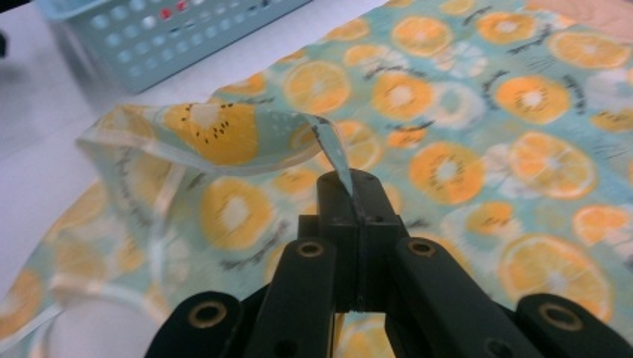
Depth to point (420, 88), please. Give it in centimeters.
Around 25.3 centimeters.
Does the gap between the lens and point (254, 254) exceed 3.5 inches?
yes
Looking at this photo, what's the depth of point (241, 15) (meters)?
0.294 meters from the camera.
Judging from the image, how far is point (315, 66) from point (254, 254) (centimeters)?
Straight line: 16.6 centimeters.
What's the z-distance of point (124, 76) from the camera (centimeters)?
That's 26.9 centimeters.
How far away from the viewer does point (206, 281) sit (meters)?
That's 0.188 meters.
